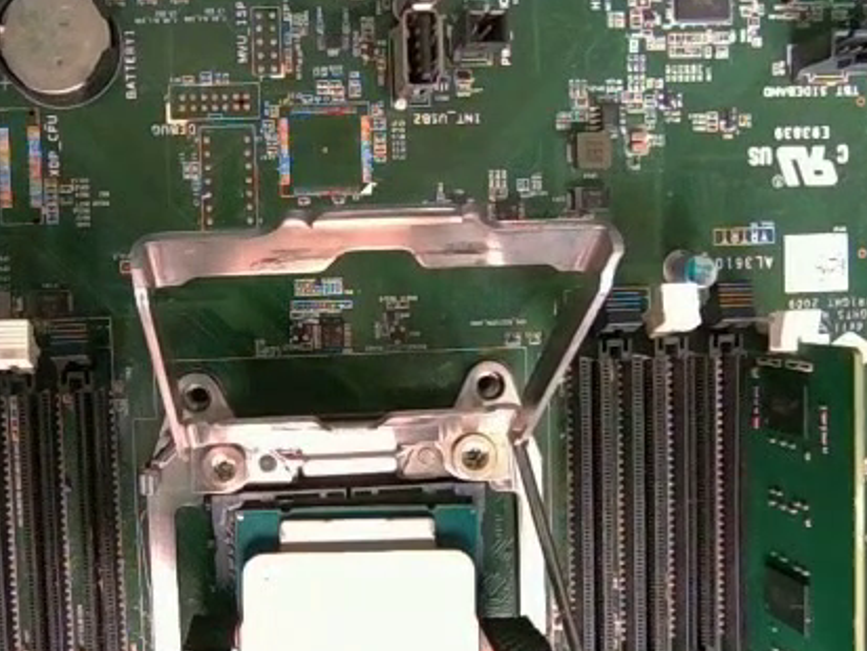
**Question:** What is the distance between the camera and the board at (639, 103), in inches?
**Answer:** Its depth is about 6in.

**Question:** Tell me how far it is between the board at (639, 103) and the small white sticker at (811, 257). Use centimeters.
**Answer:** About 5cm.

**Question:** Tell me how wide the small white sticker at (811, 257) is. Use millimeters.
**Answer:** My estimate is 13mm.

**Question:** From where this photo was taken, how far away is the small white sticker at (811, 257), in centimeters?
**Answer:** Approximately 16cm.

